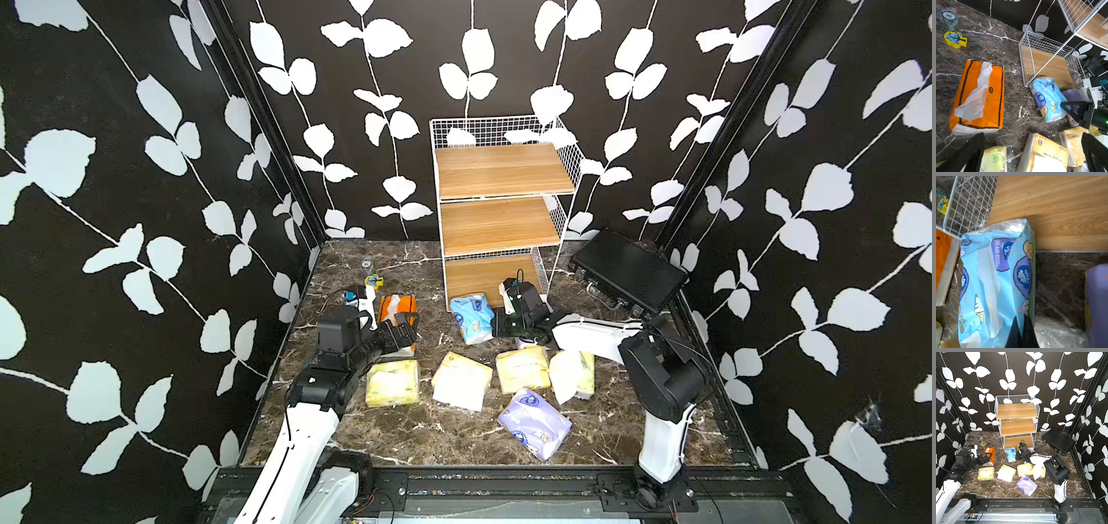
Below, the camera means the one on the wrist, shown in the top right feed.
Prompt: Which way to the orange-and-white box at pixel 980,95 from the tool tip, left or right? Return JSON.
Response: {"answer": "left"}

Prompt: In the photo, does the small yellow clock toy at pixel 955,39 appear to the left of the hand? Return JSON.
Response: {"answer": true}

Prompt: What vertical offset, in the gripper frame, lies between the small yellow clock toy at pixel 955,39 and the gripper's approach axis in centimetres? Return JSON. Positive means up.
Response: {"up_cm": 6.7}

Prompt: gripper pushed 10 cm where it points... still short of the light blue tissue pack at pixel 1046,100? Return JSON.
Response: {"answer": true}

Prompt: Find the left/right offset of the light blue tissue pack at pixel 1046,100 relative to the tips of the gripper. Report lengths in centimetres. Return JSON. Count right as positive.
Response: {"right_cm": 3.9}

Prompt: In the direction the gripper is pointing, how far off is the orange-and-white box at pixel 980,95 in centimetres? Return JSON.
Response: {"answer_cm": 9.8}

